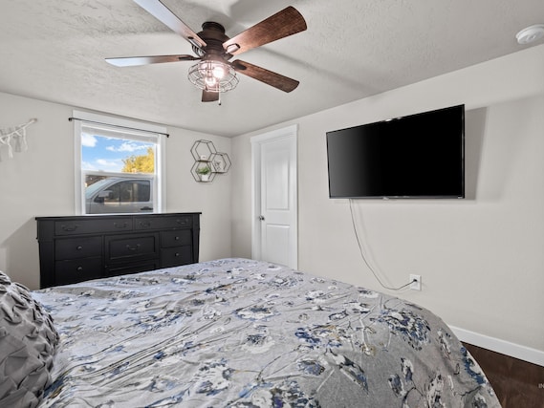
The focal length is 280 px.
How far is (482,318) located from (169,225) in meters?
3.32

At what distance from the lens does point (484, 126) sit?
2.18 metres

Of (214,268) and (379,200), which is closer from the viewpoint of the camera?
(214,268)

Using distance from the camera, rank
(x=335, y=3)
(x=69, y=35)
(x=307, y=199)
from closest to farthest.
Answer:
(x=335, y=3), (x=69, y=35), (x=307, y=199)

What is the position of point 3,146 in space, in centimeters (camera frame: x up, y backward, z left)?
(56, -283, 261)

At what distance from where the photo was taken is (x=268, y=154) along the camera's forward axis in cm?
413

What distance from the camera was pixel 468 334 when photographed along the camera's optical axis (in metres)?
2.25

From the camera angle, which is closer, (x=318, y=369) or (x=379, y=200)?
(x=318, y=369)

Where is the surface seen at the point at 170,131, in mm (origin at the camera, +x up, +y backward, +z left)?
(1016, -3991, 1412)

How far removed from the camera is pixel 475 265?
7.30 ft

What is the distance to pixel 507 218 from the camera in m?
2.07

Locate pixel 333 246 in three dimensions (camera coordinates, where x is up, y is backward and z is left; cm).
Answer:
(-49, -325, -72)

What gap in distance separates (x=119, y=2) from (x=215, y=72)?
23.3 inches

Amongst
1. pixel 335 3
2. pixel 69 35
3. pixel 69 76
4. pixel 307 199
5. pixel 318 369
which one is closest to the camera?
pixel 318 369

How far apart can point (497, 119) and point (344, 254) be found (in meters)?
1.84

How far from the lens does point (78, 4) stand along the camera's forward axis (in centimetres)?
161

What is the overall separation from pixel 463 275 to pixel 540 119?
1289mm

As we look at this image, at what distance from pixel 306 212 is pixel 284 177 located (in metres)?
0.63

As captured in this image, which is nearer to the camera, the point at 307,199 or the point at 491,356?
the point at 491,356

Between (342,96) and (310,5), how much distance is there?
143 centimetres

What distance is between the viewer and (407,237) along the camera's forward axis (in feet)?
8.61

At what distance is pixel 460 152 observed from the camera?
215 cm

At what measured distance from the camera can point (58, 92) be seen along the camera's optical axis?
281 centimetres
